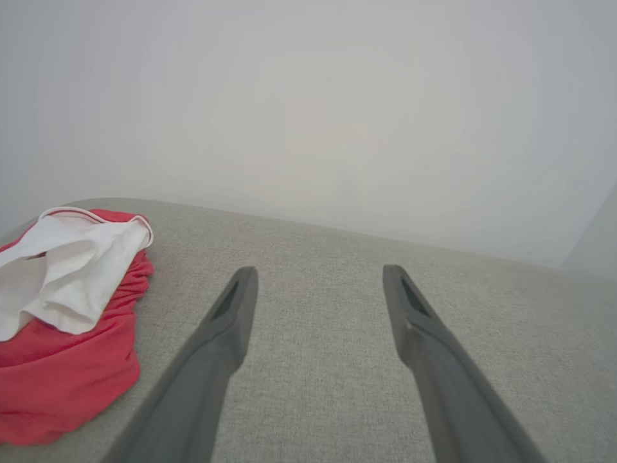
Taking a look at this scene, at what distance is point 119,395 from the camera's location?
20.8 cm

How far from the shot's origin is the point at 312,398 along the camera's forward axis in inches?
8.62

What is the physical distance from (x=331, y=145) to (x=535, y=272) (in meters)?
0.37

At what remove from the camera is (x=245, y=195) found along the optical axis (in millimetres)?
609

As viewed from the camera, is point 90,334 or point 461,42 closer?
point 90,334

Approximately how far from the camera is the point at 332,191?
0.62 m

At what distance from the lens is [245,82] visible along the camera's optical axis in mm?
507

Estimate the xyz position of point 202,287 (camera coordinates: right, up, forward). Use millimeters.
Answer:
(-97, -51, 297)

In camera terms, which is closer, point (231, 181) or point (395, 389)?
point (395, 389)

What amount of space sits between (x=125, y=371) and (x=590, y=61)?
2.659 feet

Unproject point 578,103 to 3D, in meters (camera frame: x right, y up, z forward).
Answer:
(0.520, 0.247, 0.555)

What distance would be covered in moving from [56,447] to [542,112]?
78.7 centimetres

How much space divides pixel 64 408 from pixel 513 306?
37.5cm

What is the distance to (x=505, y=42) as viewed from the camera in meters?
0.49

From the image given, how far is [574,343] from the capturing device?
0.28 m

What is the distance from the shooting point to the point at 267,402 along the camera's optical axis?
8.46 inches

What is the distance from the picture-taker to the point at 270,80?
507 millimetres

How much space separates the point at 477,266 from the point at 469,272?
0.076ft

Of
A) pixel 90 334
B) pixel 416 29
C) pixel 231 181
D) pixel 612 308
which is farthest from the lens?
pixel 231 181

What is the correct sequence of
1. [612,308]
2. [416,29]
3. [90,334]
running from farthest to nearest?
[416,29] > [612,308] > [90,334]

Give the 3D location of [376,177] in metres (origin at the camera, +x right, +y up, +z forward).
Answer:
(0.135, 0.106, 0.609)

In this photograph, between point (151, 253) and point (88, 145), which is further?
point (88, 145)

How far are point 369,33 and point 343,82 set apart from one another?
0.08 metres
